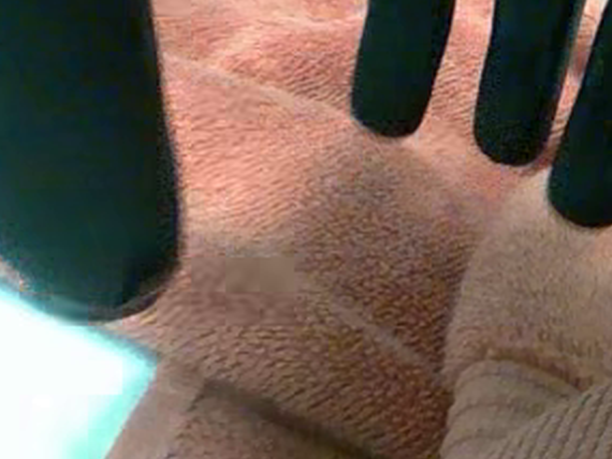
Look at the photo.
What distance separates pixel x=441, y=314 from the camera?
A) 9.9 cm
B) 3.0 cm
C) 17.8 cm
D) 5.5 cm

C

What distance separates pixel x=224, y=273 from the camera?
A) 10.2 cm
B) 17.2 cm

B

What's the 3D distance pixel x=338, y=247 to pixel x=224, y=273?
A) 2.6 cm
B) 3.9 cm

A

What's the distance to pixel x=211, y=305 from the camera position?
A) 35.9 cm
B) 76.8 cm
C) 7.8 cm
D) 16.7 cm

D

